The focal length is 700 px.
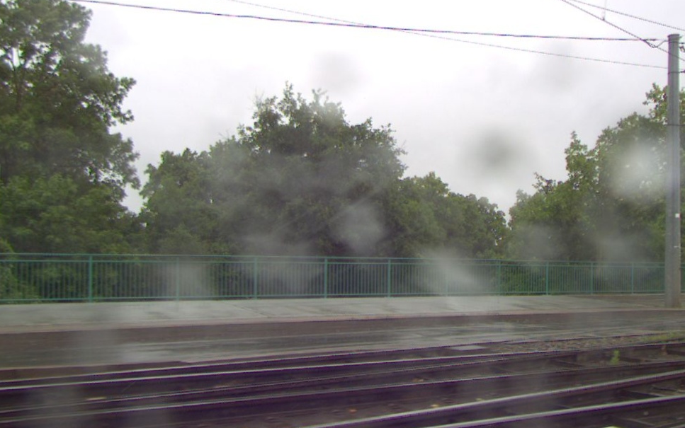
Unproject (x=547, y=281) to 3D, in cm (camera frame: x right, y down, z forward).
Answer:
(849, 273, 2884)

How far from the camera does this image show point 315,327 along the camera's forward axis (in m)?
14.5

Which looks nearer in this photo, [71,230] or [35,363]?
[35,363]

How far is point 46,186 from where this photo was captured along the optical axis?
26791 millimetres

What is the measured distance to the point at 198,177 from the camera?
66.5 m

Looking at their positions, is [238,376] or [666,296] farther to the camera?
[666,296]

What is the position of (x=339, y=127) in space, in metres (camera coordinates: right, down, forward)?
(-0.20, -5.92, 50.30)

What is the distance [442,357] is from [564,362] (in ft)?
6.05

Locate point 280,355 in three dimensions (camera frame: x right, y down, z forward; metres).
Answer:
(-0.79, 1.73, 8.80)

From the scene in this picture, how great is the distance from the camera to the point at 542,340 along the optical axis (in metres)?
11.4

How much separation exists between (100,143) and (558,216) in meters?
21.1

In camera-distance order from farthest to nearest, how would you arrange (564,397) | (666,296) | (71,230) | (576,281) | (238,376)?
(576,281) > (71,230) > (666,296) > (238,376) > (564,397)

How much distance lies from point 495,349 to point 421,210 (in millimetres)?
45726

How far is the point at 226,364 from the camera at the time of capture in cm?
838

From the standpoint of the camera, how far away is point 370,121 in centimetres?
5312

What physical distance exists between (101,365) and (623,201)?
25466mm

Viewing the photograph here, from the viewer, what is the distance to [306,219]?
4965cm

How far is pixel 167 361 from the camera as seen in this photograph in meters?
8.71

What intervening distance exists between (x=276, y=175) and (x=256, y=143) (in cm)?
900

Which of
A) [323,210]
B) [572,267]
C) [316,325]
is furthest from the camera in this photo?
[323,210]

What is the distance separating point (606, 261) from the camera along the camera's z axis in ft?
110

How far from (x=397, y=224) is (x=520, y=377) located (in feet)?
128

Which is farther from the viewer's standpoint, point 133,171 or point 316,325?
point 133,171
